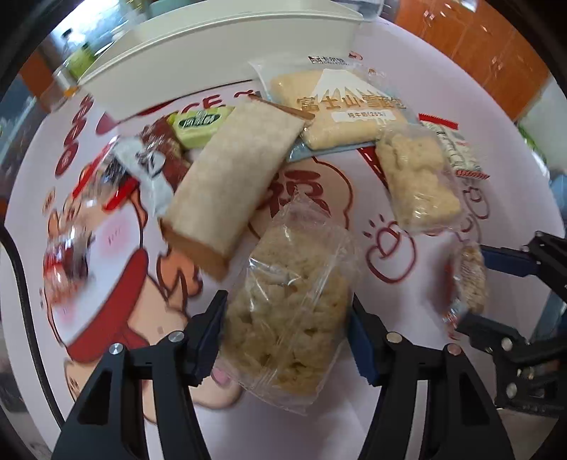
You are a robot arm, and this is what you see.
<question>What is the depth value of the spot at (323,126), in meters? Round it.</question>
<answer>Measured from the camera, the spot at (323,126) is 0.14 m away.</answer>
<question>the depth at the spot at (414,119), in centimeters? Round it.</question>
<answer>Seen from the camera, the spot at (414,119) lies at a depth of 16 cm.</answer>
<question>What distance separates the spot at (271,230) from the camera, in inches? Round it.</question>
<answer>Along the camera's viewing axis, the spot at (271,230) is 4 in out.</answer>
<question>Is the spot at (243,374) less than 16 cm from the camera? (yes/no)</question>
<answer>Yes</answer>
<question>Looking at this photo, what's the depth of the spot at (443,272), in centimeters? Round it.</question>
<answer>Relative to the camera, the spot at (443,272) sits at a depth of 13 cm.</answer>
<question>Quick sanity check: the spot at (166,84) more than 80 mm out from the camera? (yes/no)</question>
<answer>Yes</answer>
